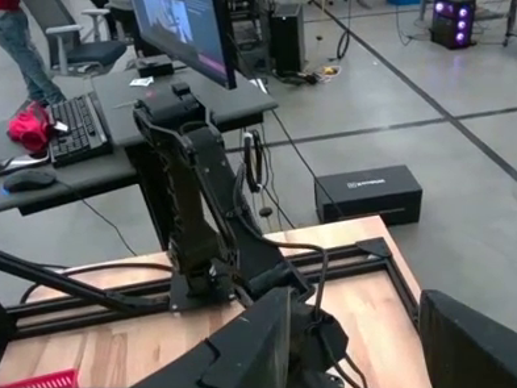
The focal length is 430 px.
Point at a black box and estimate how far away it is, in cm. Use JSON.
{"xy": [374, 191], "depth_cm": 219.1}
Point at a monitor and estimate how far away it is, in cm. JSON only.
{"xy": [184, 20], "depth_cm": 101.3}
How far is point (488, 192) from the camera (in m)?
2.52
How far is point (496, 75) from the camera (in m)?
3.91
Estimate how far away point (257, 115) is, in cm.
120.7
